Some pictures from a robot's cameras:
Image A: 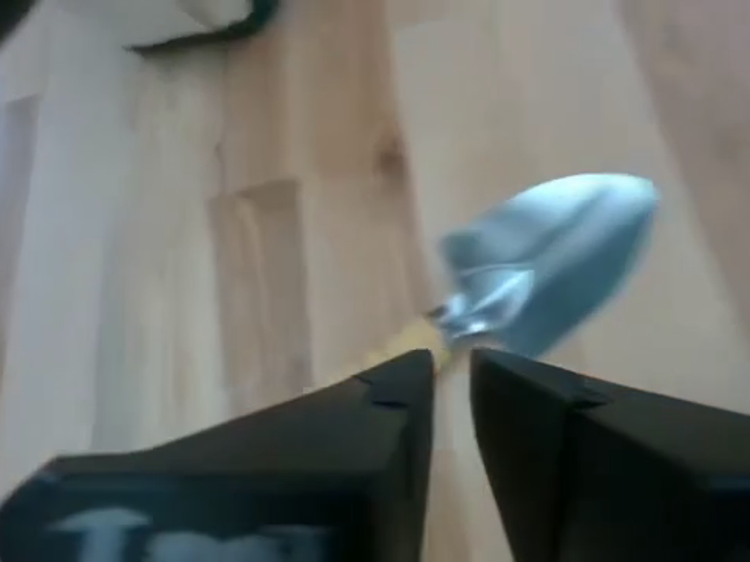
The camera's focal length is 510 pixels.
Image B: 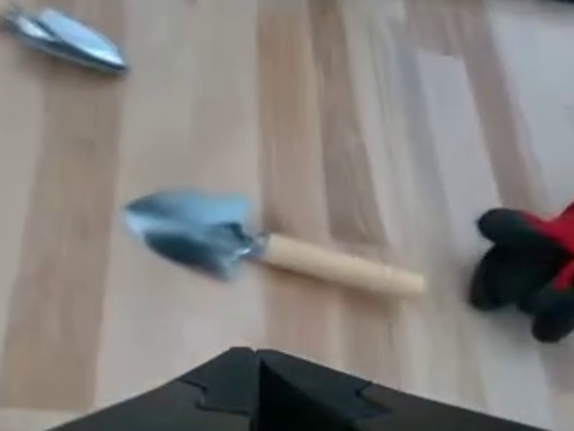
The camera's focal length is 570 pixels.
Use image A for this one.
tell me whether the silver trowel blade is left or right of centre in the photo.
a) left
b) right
b
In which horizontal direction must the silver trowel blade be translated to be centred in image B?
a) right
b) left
a
